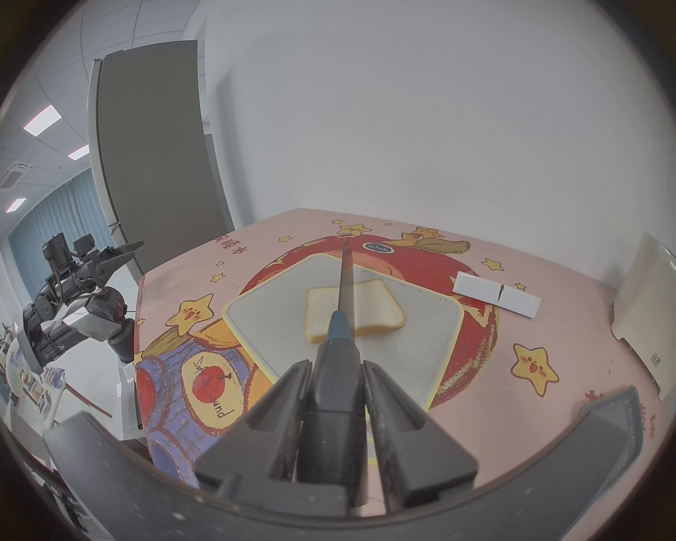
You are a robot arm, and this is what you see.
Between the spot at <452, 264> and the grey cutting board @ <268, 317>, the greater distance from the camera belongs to the spot at <452, 264>.
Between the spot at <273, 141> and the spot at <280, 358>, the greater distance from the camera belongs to the spot at <273, 141>.
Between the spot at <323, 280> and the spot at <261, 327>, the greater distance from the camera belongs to the spot at <323, 280>.
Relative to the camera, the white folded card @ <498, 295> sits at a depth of 0.180 m.
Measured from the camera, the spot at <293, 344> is 0.176 m away.
